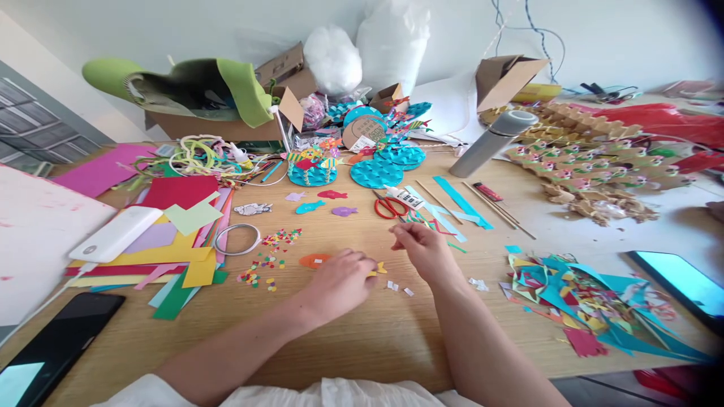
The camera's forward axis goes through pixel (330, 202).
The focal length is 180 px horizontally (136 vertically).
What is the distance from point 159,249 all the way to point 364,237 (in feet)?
1.351

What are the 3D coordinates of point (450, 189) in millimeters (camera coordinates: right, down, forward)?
(324, -47, 479)

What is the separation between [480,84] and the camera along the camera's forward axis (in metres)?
0.721

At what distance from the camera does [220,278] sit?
31.9 centimetres

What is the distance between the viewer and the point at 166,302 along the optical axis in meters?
0.293

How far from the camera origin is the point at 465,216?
0.415 m

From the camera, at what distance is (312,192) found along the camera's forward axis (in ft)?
1.529

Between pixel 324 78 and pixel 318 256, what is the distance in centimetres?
76.9

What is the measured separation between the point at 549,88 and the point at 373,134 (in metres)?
0.988

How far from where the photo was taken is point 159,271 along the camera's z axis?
32.7 centimetres

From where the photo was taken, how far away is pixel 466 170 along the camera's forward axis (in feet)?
1.646

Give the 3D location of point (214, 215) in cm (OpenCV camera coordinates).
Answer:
(-27.0, 3.9, 41.3)

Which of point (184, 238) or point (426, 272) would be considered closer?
point (426, 272)

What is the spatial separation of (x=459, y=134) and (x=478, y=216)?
0.458 metres

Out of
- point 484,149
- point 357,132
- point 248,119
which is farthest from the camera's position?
point 357,132

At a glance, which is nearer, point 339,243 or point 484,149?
point 339,243

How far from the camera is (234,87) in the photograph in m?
0.319

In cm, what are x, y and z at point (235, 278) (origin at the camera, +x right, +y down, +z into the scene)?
(-17.2, 18.2, 32.0)

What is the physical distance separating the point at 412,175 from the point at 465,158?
0.451 feet

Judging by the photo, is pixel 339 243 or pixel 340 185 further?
pixel 340 185

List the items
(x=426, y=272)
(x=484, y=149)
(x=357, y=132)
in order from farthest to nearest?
(x=357, y=132) > (x=484, y=149) > (x=426, y=272)

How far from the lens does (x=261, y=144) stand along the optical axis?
0.588 meters

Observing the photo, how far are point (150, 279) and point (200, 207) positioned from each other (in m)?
0.202
